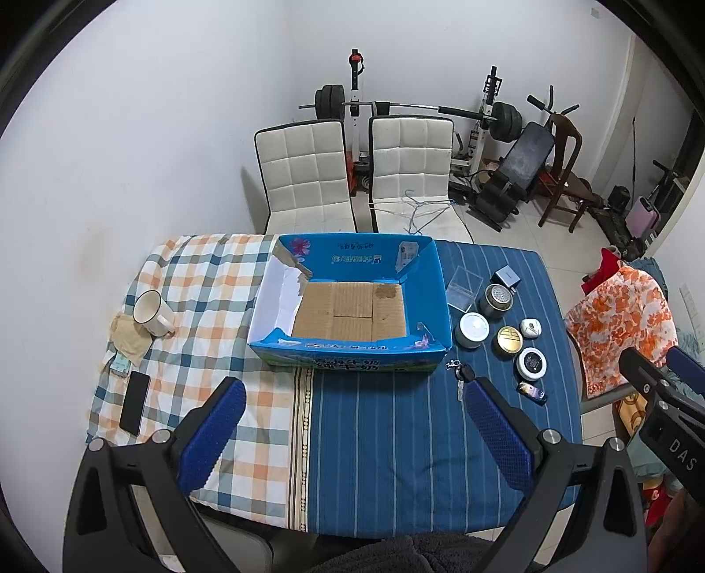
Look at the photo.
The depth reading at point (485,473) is 38.0 cm.
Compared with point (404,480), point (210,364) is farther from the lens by 12.2 cm.
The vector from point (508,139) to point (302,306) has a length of 194.0 cm.
